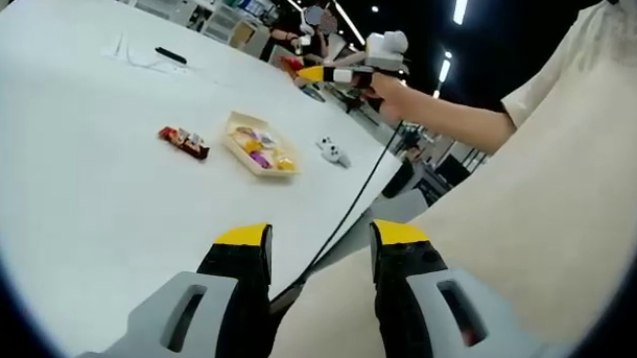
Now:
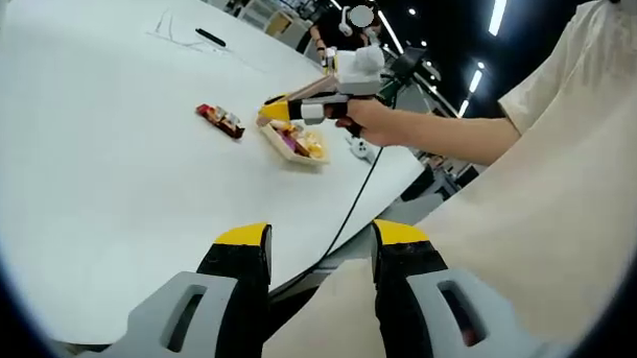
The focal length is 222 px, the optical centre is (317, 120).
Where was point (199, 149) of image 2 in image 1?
[165, 175]
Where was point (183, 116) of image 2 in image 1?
[145, 142]
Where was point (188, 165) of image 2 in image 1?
[155, 192]
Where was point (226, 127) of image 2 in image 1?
[189, 149]
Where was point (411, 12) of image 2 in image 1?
[374, 9]
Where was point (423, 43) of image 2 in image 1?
hidden
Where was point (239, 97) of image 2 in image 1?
[202, 116]
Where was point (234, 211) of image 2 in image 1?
[206, 234]
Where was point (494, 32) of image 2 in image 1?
[459, 21]
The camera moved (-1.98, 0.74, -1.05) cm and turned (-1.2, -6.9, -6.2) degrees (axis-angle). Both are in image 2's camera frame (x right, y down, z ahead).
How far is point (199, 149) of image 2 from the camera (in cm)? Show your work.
Match in image 1: (165, 175)
Lens distortion: too large to triangulate
Depth: about 29.7 cm
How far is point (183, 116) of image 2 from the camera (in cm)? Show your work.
Match in image 1: (145, 142)
Lens distortion: too large to triangulate
Depth: about 31.8 cm
